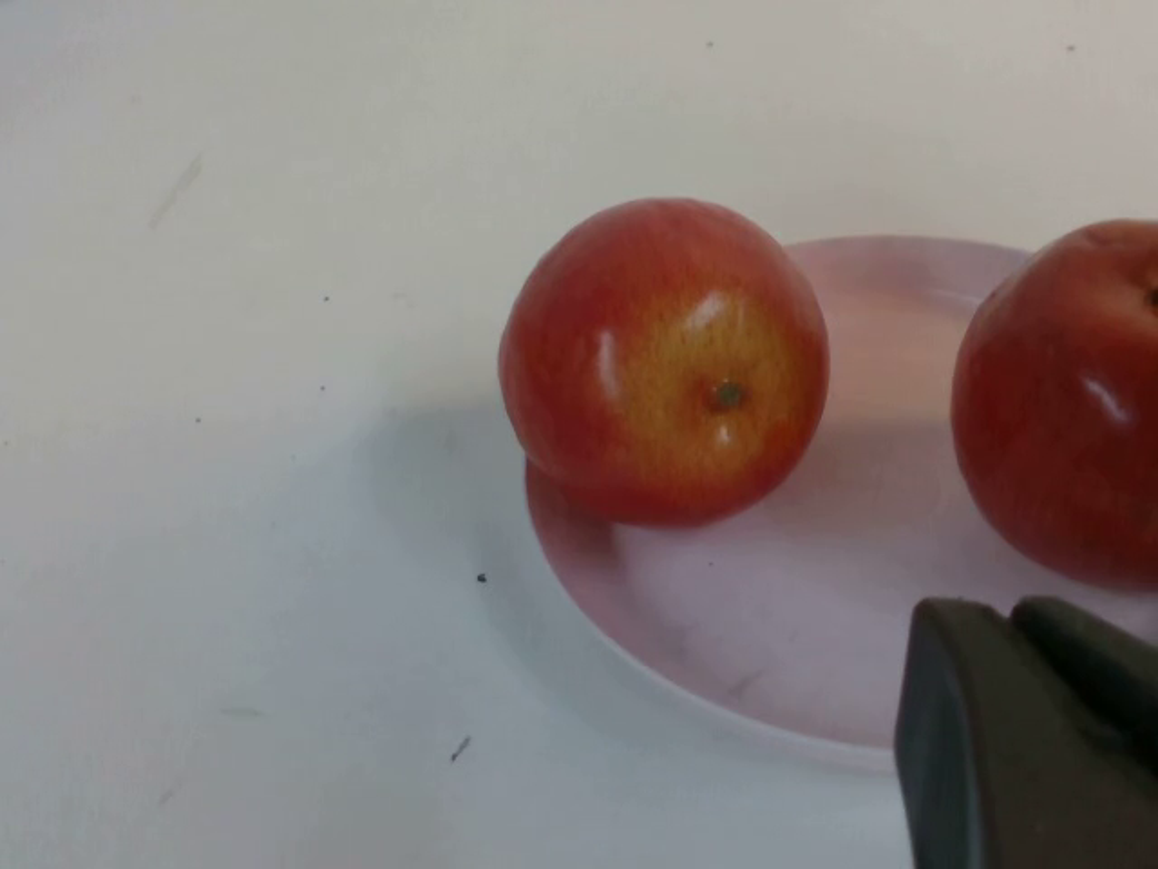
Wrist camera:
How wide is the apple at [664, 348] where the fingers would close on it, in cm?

Close to 7.3 cm.

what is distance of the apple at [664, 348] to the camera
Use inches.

Roughly 8.8 in.

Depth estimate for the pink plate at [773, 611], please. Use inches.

Close to 10.6 in.

